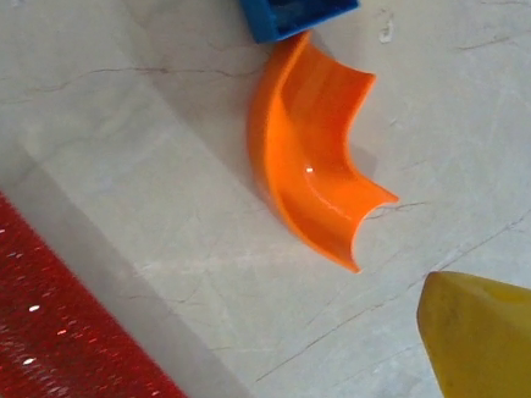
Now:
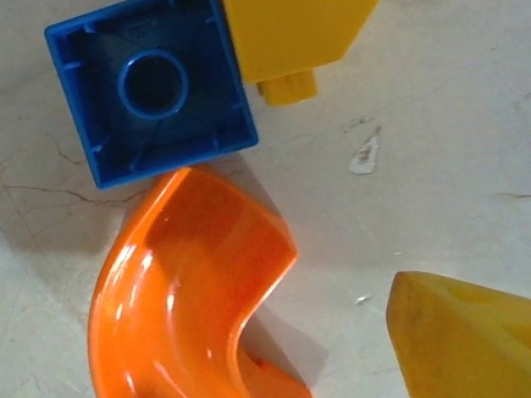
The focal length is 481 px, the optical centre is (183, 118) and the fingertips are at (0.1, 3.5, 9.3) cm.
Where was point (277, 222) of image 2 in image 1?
[351, 71]
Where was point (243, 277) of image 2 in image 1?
[337, 107]
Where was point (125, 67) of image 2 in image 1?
out of view
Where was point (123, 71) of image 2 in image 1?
out of view
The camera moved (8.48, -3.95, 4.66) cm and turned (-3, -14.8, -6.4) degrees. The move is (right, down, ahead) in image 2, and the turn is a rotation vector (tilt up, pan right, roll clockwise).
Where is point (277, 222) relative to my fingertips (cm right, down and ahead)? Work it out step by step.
Match in image 1: (351, 71)
Lens distortion: small
Without the rotation = (351, 71) rotated by (3, 14.8, 6.4) degrees = (516, 66)
Disparity in x = 516 - 277 = 239 px
Pixels from centre = 516 - 183 = 333 px
Depth = (focal length * move right - pixels from centre * move ahead) / disparity = (481 * 8.48 - 333 * 4.66) / 239 = (4078.88 - 1551.78) / 239 = 2527.1 / 239 = 10.6 cm
Right of the camera = (x - centre x) * depth / focal length = (277 - 183) * 10.6 / 481 = 2.1 cm
Down from the camera = (y - centre y) * depth / focal length = (222 - 118) * 10.6 / 481 = 2.3 cm
Offset = (right, down, depth) - fingertips = (2.1, 2.3, 10.6) - (0.1, 3.5, 9.3) = (2.0, -1.2, 1.3) cm
Between the fingers? no
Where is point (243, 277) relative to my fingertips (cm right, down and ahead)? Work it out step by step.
Match in image 1: (337, 107)
Lens distortion: small
Without the rotation = (337, 107) rotated by (3, 14.8, 6.4) degrees = (492, 106)
Disparity in x = 492 - 243 = 249 px
Pixels from centre = 492 - 183 = 309 px
Depth = (focal length * move right - pixels from centre * move ahead) / disparity = (481 * 8.48 - 309 * 4.66) / 249 = (4078.88 - 1439.94) / 249 = 2638.94 / 249 = 10.6 cm
Right of the camera = (x - centre x) * depth / focal length = (243 - 183) * 10.6 / 481 = 1.3 cm
Down from the camera = (y - centre y) * depth / focal length = (277 - 118) * 10.6 / 481 = 3.5 cm
Offset = (right, down, depth) - fingertips = (1.3, 3.5, 10.6) - (0.1, 3.5, 9.3) = (1.2, 0.0, 1.3) cm
Between the fingers? maybe
